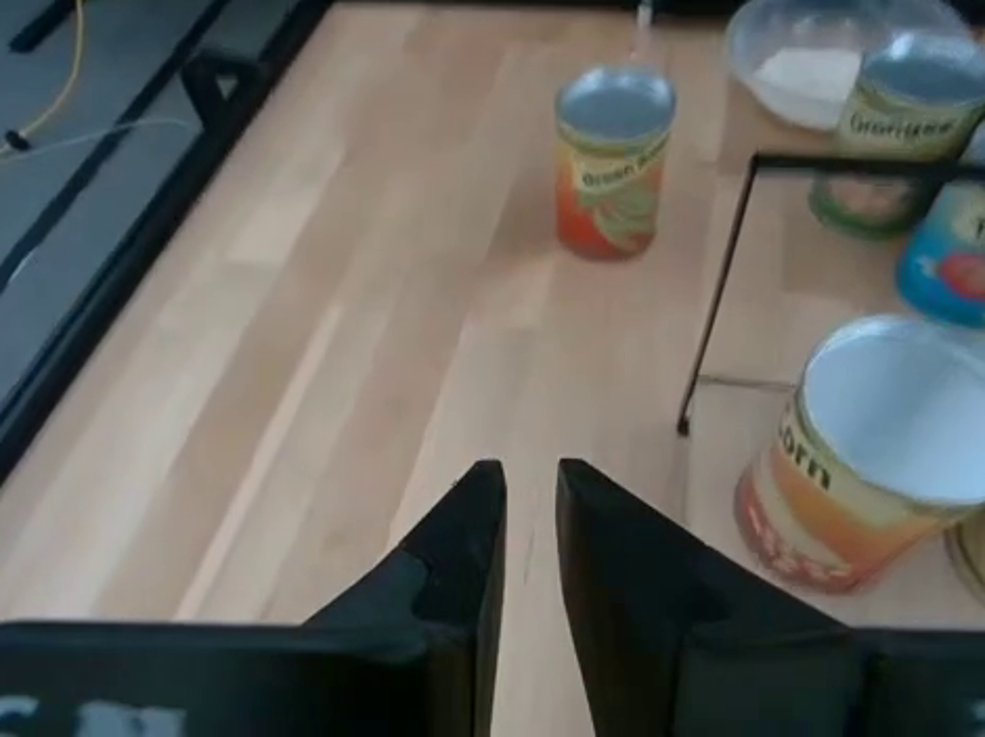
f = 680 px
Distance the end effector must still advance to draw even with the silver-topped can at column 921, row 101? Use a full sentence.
The gripper's remaining advance to be level with the silver-topped can at column 921, row 101 is 11.5 inches.
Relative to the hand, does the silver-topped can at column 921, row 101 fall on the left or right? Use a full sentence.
Horizontally, the silver-topped can at column 921, row 101 is offset from the gripper to the right.
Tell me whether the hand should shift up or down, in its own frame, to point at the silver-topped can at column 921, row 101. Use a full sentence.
To aim directly at the silver-topped can at column 921, row 101, the end effector must shift, in its own frame, up.
